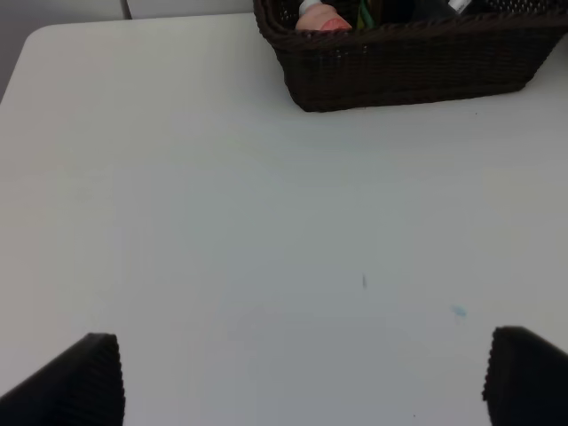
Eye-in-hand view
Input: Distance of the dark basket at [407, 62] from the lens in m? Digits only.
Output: 0.462
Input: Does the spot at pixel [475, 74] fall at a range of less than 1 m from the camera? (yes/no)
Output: yes
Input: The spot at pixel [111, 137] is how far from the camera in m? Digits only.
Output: 0.503
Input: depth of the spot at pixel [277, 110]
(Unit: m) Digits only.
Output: 0.526
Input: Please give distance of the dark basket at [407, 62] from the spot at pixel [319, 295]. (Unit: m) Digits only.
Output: 0.215
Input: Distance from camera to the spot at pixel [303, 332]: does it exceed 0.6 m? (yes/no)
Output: no
